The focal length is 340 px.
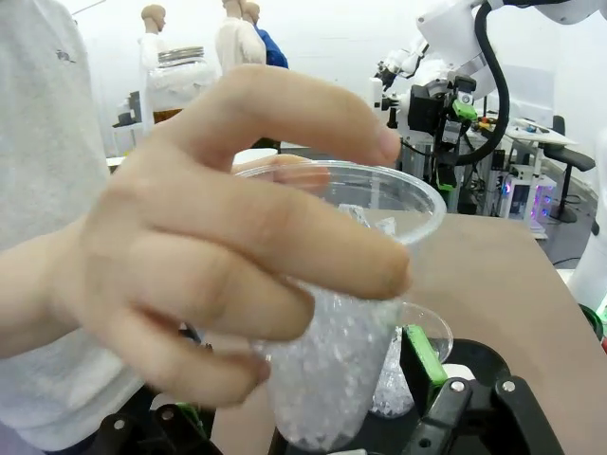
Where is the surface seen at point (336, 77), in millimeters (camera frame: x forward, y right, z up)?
(3738, 307, 2003)

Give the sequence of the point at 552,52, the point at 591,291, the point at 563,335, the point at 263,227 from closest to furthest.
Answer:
the point at 263,227, the point at 563,335, the point at 591,291, the point at 552,52

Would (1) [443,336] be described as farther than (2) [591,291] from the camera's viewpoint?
No

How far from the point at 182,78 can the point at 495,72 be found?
24.12 inches

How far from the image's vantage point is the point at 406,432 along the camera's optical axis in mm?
315

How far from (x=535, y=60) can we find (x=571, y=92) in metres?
0.612

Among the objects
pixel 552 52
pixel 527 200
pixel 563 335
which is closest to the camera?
pixel 563 335

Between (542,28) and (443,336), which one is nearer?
(443,336)

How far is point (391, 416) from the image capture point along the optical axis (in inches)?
12.92

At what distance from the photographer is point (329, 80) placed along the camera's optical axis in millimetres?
3757

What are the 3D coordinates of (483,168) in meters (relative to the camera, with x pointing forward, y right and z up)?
(2.184, 1.228, 0.550)

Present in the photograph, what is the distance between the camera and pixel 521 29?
2.959 metres

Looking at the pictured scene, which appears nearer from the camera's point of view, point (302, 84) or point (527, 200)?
point (302, 84)

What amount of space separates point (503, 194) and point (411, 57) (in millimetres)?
1201

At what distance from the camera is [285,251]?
0.299ft

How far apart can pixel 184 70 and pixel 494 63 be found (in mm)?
615

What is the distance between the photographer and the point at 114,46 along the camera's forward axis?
352.6 centimetres

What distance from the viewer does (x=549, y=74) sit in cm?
147.5

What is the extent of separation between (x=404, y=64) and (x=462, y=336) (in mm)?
2042

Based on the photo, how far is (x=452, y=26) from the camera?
0.431 m

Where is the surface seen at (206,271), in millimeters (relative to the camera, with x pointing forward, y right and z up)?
(85, -27, -7)

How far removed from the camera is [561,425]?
0.287m

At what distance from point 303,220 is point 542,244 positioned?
2.807m
